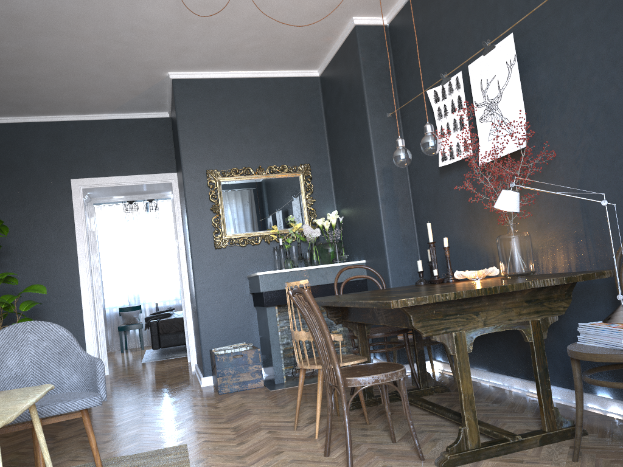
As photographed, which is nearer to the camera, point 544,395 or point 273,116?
point 544,395

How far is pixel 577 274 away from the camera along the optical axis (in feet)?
7.69

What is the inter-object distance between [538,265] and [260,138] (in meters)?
3.14

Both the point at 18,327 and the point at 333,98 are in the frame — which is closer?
the point at 18,327

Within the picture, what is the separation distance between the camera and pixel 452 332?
2.32 m

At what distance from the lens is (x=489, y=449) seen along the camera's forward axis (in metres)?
2.29

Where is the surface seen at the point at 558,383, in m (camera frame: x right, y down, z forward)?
(1.39, 0.80, 3.04)

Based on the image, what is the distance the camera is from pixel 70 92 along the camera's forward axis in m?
5.37

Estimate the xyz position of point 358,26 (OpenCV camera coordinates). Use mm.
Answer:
(395, -1832, 4580)

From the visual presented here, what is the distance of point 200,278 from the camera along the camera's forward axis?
510 centimetres

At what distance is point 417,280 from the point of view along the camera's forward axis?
176 inches

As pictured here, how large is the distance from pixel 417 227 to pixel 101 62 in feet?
10.3

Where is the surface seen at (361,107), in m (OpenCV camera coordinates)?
(0.43, -1.15, 4.64)

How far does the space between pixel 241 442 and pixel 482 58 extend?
2.66 metres

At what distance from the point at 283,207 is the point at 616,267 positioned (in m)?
3.56

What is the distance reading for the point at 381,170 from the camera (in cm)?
450

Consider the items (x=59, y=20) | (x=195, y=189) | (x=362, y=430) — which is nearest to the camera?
(x=362, y=430)

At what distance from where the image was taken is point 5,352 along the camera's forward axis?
2817mm

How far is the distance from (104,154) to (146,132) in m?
0.52

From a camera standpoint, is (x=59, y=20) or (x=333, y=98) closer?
(x=59, y=20)

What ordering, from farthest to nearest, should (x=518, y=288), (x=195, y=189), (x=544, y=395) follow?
(x=195, y=189), (x=544, y=395), (x=518, y=288)

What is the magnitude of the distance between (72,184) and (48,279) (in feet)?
3.48

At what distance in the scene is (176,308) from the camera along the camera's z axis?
413 inches
